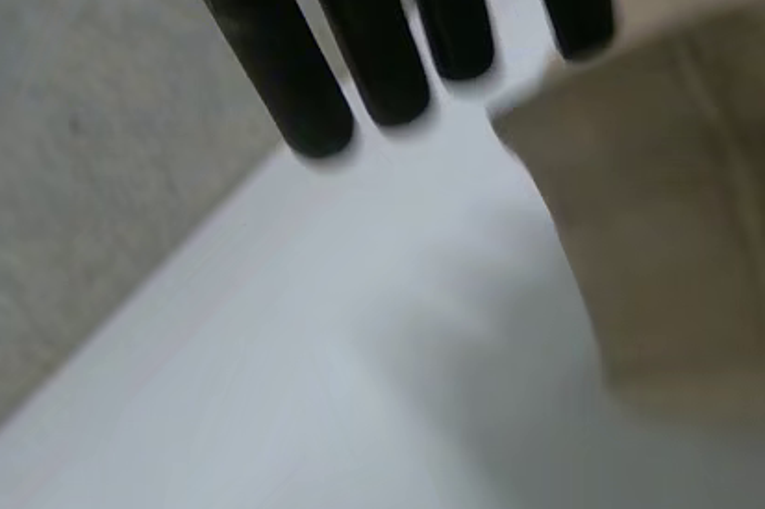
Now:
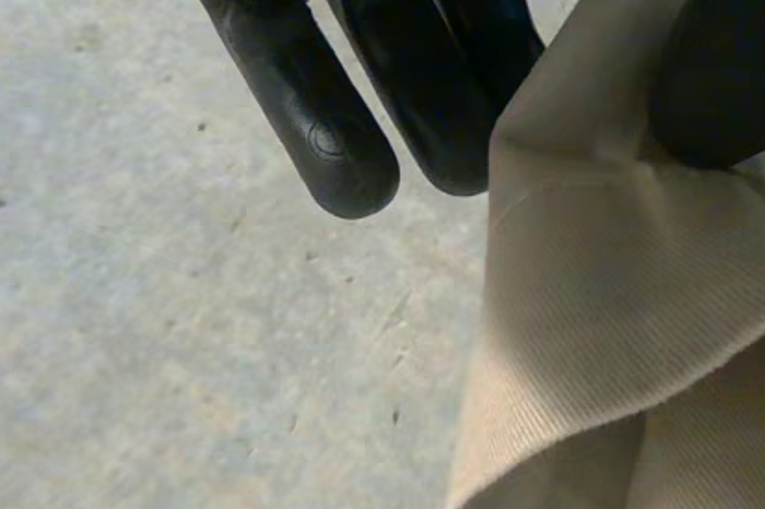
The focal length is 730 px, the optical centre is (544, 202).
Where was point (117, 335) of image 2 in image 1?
out of view
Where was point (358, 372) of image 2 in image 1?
[30, 72]
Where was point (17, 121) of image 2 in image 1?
out of view
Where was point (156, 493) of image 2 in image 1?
out of view
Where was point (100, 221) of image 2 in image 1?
out of view
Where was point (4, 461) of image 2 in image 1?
out of view
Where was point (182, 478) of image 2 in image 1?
out of view
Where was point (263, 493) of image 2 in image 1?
out of view
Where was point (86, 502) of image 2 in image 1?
out of view
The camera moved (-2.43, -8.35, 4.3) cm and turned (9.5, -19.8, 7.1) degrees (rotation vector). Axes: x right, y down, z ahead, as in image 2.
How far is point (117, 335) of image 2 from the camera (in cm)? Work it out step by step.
Same point in image 1: out of view, so can't triangulate
Estimated depth ≈ 45.2 cm
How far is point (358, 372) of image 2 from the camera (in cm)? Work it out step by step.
Same point in image 1: (30, 72)
Lens distortion: small
Without the rotation = (30, 72) rotated by (-9.5, 19.8, -7.1) degrees = (343, 245)
Parallax in y = 245 − 372 = -127 px
Pixels from centre = 245 − 202 = 43 px
Depth = (focal length × move down − pixels from centre × move ahead) ÷ parallax = (730 × (-8.35) − 43 × 4.3) ÷ (-127) = (-6095.5 − 184.9) ÷ (-127) = -6280.4 ÷ (-127) = 49.5 cm
